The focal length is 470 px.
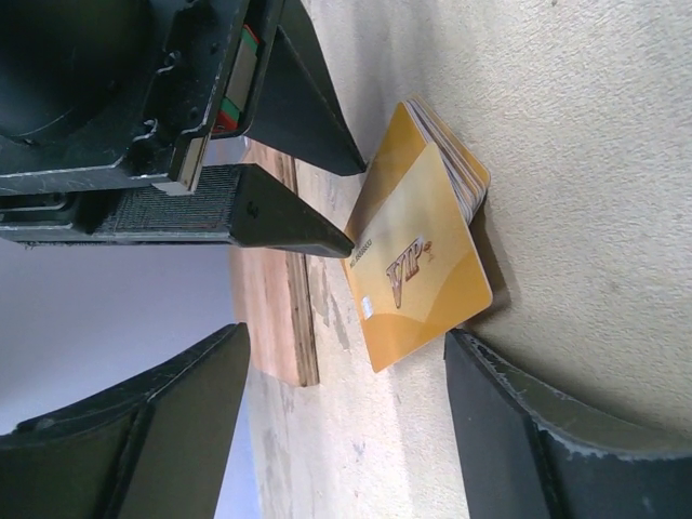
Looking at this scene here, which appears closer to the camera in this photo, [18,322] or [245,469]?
[18,322]

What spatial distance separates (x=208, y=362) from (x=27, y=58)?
0.08 meters

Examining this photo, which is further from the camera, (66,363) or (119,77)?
(66,363)

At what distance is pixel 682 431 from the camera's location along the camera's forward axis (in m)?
0.09

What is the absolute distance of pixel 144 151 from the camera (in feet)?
0.38

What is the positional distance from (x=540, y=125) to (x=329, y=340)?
18.3cm

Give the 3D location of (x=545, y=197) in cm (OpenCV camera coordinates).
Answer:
(5.0, -1.6, 11.4)

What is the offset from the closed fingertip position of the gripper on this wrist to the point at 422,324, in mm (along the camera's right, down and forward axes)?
(26, -4, 6)

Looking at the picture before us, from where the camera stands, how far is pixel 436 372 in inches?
6.56

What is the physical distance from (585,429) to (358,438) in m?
0.18

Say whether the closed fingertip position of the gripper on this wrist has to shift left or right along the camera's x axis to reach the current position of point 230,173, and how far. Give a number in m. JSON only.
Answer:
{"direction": "left", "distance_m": 0.032}

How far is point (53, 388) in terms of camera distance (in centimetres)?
47.6

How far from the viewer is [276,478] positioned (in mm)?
429

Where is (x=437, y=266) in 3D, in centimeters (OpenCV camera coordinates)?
(2.9, 0.2, 14.4)

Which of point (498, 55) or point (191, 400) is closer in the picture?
point (191, 400)

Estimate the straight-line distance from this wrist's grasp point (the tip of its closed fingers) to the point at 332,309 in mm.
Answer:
111

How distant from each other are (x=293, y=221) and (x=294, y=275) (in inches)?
5.51

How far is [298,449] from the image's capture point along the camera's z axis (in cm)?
34.7

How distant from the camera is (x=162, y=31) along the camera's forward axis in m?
0.12

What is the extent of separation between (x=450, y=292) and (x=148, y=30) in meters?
0.11

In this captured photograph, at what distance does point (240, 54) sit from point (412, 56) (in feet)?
0.22

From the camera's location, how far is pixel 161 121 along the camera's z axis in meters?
0.12

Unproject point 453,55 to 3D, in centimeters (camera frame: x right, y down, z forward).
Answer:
(3.4, -6.4, 14.4)

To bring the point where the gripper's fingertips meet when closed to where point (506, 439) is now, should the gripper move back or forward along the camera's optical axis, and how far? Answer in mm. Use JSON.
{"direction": "back", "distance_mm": 65}

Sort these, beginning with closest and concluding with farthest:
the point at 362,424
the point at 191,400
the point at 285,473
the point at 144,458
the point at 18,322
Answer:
the point at 144,458 → the point at 191,400 → the point at 362,424 → the point at 285,473 → the point at 18,322

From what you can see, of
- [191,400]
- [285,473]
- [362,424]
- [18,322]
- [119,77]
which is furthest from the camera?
[18,322]

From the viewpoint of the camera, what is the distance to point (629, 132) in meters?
0.09
